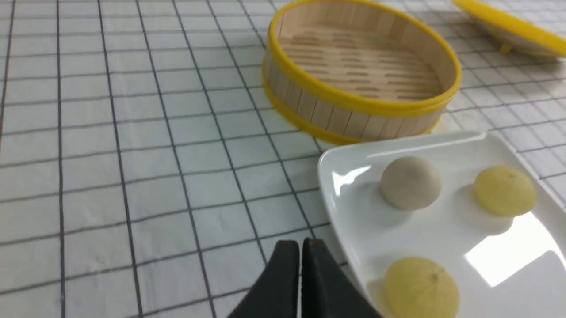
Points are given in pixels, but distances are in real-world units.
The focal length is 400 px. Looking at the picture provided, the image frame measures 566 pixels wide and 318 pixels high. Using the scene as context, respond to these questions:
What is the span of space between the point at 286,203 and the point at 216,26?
0.282 m

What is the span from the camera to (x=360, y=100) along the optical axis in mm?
378

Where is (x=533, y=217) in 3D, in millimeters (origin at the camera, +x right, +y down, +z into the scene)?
(241, 52, 390)

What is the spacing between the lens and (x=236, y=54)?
0.484m

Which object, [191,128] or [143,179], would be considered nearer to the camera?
[143,179]

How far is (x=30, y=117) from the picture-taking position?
36.1 centimetres

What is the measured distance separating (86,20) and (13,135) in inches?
7.54

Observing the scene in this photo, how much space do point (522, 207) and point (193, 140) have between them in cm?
30.9

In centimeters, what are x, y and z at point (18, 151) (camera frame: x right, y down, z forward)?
(-22.3, -1.1, 33.5)

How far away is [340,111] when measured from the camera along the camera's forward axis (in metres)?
0.389

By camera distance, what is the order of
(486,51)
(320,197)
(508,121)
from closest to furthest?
(320,197), (508,121), (486,51)

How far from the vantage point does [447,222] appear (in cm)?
36.6

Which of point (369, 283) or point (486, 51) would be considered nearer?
point (369, 283)

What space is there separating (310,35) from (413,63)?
13.2 cm

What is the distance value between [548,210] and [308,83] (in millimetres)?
267

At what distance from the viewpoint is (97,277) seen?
279 mm

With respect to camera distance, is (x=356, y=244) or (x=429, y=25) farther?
(x=429, y=25)

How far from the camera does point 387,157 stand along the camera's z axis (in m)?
0.405

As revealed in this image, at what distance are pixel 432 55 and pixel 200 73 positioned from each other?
0.920 feet

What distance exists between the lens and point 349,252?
12.57 inches

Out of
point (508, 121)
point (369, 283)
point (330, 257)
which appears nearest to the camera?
point (330, 257)

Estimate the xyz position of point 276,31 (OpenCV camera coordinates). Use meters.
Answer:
(-0.009, -0.144, 0.433)

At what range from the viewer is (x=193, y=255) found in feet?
0.995
